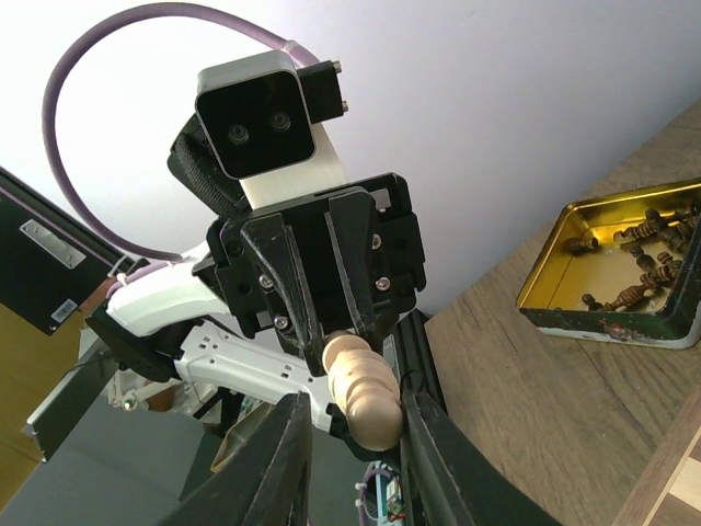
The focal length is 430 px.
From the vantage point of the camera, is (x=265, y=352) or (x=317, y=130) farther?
(x=265, y=352)

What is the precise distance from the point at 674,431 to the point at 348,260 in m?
0.32

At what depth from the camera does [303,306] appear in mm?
152

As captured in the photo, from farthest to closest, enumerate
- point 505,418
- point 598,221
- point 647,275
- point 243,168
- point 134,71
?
point 134,71, point 598,221, point 505,418, point 647,275, point 243,168

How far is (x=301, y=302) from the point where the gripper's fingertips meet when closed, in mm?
64

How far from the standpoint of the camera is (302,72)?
0.567ft

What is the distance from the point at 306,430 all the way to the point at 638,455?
15.35 inches

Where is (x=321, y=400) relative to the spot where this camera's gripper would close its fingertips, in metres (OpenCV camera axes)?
(-0.031, 0.117, 0.376)

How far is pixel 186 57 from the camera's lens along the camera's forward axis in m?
0.59

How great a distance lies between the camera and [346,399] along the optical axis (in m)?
0.10

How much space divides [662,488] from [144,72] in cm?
73.8

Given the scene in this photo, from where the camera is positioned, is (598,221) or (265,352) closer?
(265,352)

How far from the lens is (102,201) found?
0.69 metres

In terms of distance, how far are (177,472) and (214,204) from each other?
2274 mm

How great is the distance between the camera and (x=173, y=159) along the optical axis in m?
0.28

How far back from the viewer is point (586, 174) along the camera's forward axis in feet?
2.27

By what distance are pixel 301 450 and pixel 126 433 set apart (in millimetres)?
2458

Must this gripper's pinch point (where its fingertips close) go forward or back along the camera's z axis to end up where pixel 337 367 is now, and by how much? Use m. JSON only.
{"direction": "forward", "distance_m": 0.017}

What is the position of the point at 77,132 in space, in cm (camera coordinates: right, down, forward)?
(-41.0, -19.8, 64.0)

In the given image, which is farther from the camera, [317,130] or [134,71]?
[134,71]

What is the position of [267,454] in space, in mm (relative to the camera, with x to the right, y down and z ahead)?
(-12, 29, 64)

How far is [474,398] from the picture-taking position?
0.54 meters

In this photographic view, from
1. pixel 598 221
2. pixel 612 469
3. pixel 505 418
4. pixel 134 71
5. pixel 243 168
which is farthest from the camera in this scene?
pixel 134 71

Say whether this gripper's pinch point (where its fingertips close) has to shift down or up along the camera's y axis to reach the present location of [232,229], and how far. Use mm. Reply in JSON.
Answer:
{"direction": "up", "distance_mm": 49}

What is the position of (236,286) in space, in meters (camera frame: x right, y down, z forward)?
(-0.054, 0.011, 0.206)

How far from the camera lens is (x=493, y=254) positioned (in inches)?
29.68

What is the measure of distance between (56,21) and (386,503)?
76.6 centimetres
